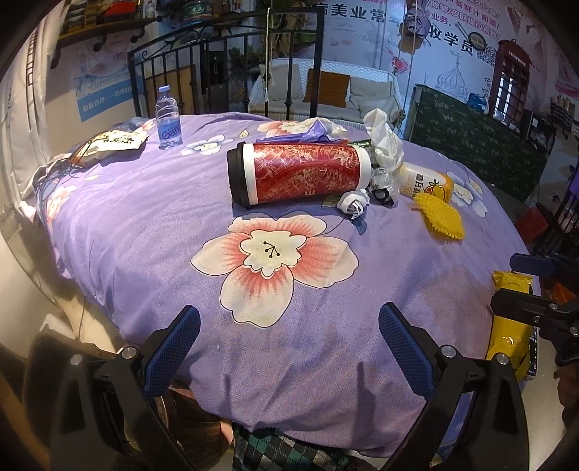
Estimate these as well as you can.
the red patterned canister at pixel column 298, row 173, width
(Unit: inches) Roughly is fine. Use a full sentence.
For the red patterned canister at pixel column 298, row 173, the width is 3 in.
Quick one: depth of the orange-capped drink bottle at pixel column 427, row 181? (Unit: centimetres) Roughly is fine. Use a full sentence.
The z-distance from the camera to the orange-capped drink bottle at pixel column 427, row 181 is 31 cm.
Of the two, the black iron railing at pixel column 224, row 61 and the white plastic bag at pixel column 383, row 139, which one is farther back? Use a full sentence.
Between the black iron railing at pixel column 224, row 61 and the white plastic bag at pixel column 383, row 139, the object deeper in the scene is the black iron railing.
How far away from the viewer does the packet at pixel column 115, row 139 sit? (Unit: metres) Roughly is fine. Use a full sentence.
The depth of the packet at pixel column 115, row 139 is 0.43 m.
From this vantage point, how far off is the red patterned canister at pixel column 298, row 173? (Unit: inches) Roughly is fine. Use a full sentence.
Measured from the camera, the red patterned canister at pixel column 298, row 173 is 10 in away.
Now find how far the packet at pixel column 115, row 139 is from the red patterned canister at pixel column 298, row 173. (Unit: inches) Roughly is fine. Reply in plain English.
Straight-line distance, the red patterned canister at pixel column 298, row 173 to the packet at pixel column 115, row 139: 23 in.
